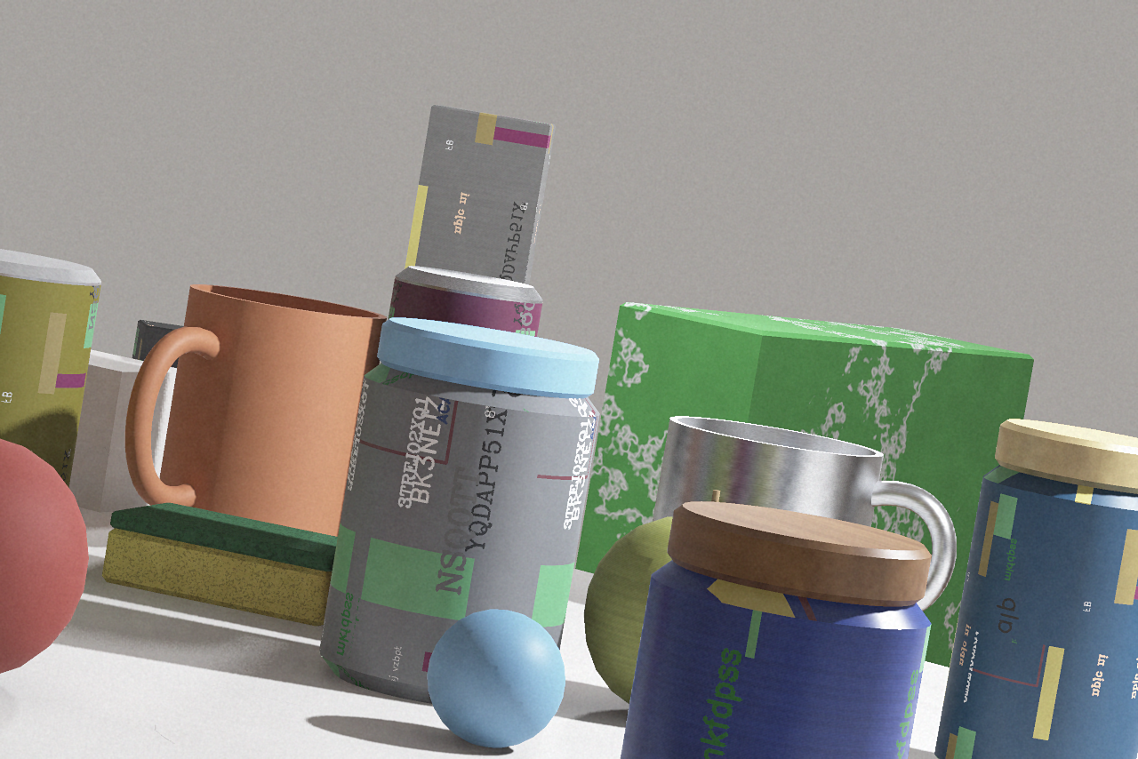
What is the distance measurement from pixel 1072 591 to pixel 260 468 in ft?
1.19

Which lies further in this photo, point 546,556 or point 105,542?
point 105,542

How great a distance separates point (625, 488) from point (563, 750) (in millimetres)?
2177

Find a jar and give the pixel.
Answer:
[779, 639]

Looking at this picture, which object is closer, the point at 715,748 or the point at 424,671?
the point at 715,748

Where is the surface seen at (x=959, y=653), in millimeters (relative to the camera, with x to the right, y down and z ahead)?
(130, 91, 1257)

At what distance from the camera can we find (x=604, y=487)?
133.15 inches

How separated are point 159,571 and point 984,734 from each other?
1.044ft

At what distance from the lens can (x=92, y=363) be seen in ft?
5.20

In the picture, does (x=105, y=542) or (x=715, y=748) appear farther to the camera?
(x=105, y=542)

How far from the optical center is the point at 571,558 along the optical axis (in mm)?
1256

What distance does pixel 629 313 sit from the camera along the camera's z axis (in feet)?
11.07

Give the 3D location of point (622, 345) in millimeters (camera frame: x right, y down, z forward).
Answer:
(48, -31, 3376)

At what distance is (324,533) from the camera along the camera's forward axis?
57.91 inches

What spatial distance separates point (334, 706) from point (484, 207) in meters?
0.31

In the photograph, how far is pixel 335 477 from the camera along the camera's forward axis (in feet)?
4.82

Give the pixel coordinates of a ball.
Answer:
(496,678)

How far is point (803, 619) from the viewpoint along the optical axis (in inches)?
38.41

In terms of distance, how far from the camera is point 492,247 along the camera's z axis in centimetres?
146.3
